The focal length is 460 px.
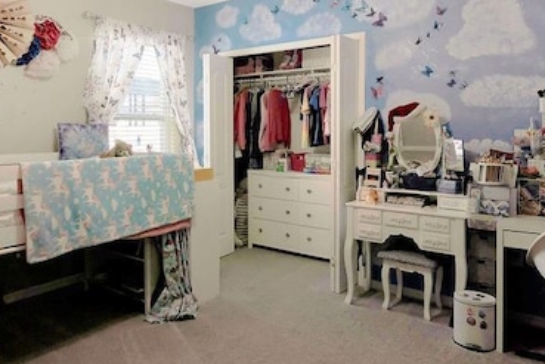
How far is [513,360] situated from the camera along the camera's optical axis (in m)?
2.67

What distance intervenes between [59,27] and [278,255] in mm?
2822

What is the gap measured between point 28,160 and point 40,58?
76 cm

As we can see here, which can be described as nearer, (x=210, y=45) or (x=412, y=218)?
(x=412, y=218)

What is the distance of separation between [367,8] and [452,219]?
1.74m

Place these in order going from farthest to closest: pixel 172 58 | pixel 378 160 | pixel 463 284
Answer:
1. pixel 172 58
2. pixel 378 160
3. pixel 463 284

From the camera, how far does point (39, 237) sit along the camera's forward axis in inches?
88.9

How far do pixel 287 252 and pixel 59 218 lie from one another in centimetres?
264

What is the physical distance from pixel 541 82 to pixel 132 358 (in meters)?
2.96

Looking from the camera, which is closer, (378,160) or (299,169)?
(378,160)

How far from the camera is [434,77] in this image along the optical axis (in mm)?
3339

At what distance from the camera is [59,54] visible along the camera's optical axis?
131 inches

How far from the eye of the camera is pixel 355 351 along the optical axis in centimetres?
270

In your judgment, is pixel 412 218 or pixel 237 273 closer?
pixel 412 218

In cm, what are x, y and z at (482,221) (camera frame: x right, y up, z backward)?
(125, -22, -287)

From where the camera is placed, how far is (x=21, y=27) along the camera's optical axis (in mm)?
2252

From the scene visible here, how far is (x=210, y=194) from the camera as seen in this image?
3329mm

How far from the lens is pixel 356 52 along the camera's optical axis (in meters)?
3.60

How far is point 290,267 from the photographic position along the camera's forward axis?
4.20 m

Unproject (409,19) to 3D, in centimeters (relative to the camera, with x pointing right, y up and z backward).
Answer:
(102, 121, -339)

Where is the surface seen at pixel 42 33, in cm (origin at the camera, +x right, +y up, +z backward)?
(-170, 109, -315)

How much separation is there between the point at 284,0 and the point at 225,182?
1.78 metres

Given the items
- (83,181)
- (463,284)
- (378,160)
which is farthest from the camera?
(378,160)
